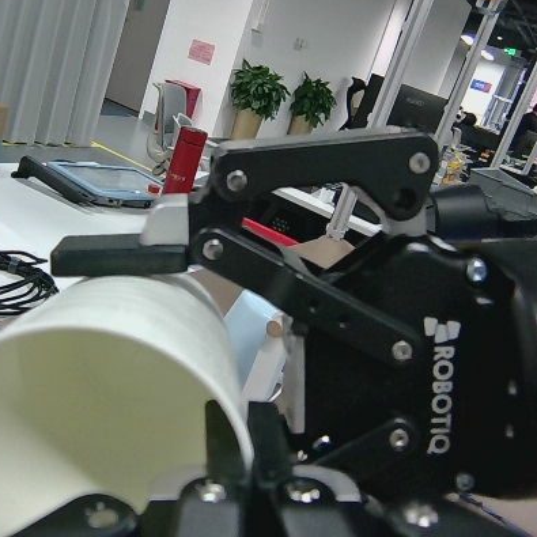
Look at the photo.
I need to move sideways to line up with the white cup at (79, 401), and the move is 5 cm left.
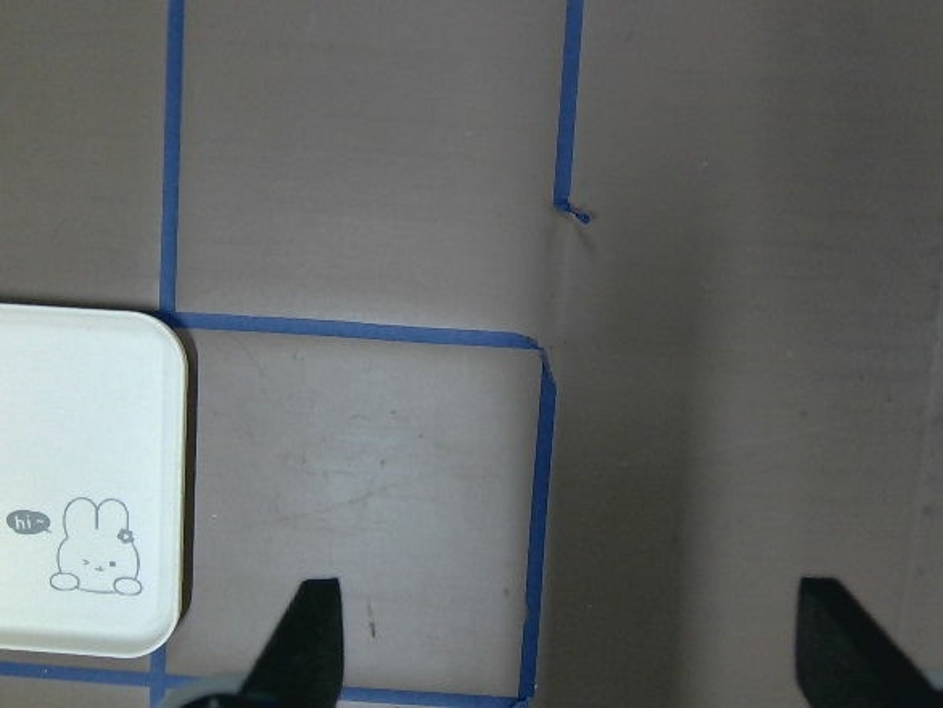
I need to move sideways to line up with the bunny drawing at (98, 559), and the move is 29 cm left.
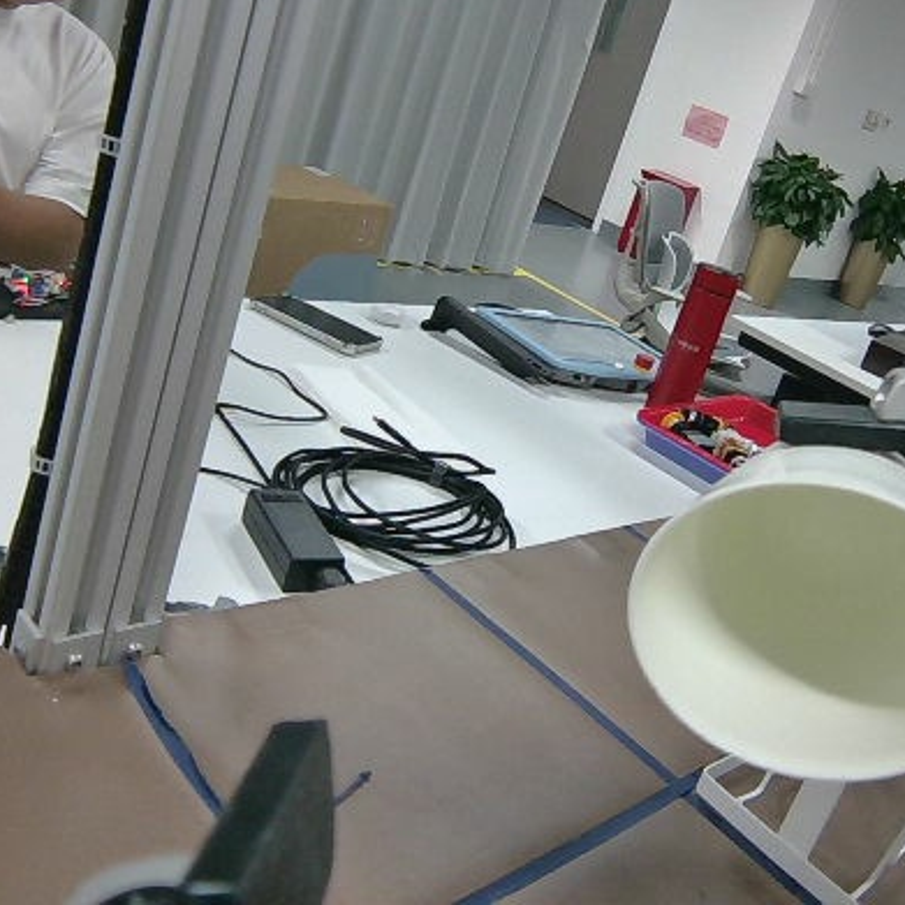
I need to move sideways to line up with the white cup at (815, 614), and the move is 5 cm right.
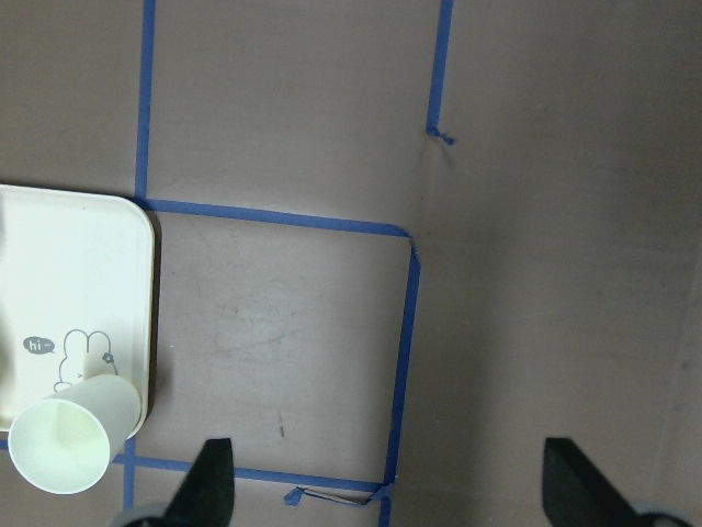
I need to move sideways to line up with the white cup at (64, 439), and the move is 26 cm left.
